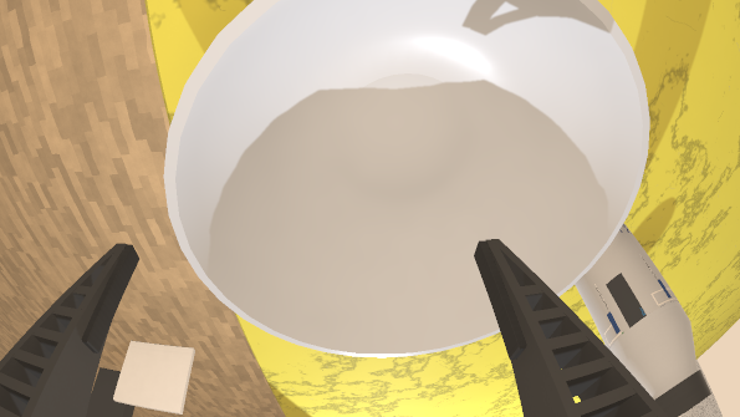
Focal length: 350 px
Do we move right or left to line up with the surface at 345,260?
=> right
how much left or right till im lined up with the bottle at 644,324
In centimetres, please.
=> right by 14.0
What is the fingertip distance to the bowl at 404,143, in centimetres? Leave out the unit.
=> 5.7
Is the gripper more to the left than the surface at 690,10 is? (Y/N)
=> Y
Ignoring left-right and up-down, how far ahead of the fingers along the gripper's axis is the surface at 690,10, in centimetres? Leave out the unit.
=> 4.8
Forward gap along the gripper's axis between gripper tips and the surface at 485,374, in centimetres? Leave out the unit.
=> 4.8
